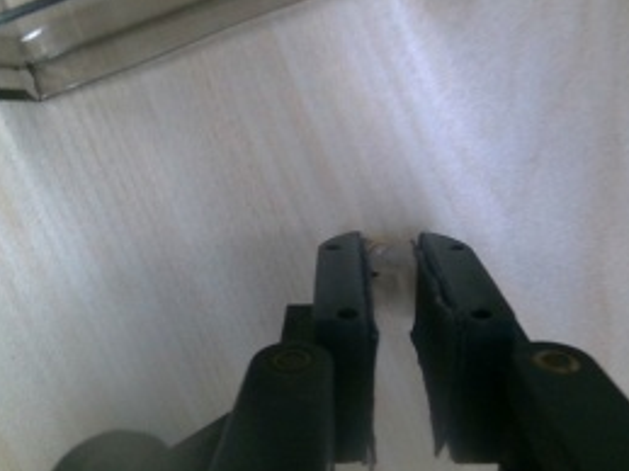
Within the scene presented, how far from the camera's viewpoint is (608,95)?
0.342 ft

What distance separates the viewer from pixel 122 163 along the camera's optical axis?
0.111 meters

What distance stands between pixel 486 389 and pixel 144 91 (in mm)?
85

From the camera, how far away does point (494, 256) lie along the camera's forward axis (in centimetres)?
11.3

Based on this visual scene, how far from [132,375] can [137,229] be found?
0.034 meters

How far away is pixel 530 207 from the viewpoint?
0.110m

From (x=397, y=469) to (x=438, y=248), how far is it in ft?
0.213

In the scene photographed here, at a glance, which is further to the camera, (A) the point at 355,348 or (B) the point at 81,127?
(B) the point at 81,127

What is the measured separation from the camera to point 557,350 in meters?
0.068

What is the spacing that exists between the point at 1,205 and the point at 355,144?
0.248 feet

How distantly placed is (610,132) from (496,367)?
64mm

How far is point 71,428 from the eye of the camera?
4.97 inches

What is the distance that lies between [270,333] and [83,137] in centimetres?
5.7

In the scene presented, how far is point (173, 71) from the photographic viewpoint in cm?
10.7

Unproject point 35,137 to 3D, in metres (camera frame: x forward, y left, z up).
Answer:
(0.111, 0.057, 0.020)

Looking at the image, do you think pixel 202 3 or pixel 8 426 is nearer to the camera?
pixel 202 3

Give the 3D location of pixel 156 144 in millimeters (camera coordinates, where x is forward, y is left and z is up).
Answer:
(110, 32, 19)

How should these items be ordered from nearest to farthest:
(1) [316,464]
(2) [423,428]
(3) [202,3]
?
(1) [316,464], (3) [202,3], (2) [423,428]

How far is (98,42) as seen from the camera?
10.6 centimetres

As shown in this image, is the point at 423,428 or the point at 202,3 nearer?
the point at 202,3

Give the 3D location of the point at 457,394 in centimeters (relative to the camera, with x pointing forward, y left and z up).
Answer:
(7.3, -2.0, -2.2)

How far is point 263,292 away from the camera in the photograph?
0.384 feet

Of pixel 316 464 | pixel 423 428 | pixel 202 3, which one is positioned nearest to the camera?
pixel 316 464
